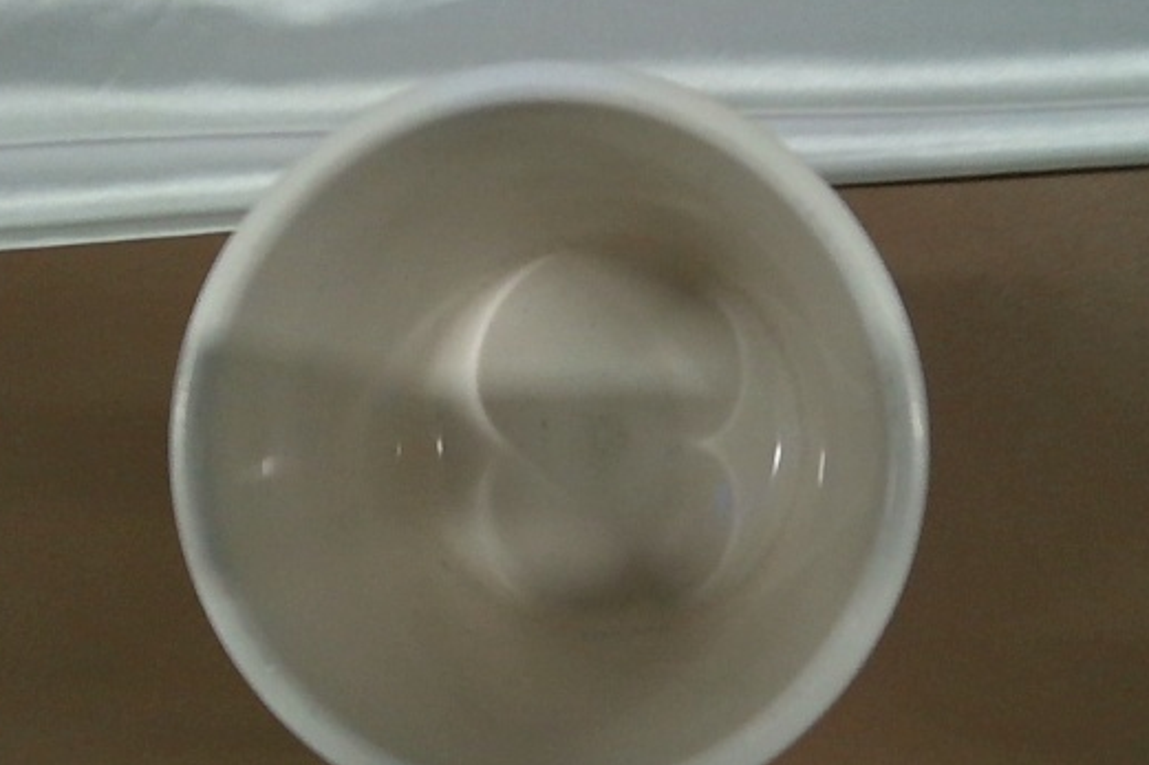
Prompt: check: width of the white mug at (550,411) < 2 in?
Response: No.

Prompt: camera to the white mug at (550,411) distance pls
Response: Roughly 17.7 cm.

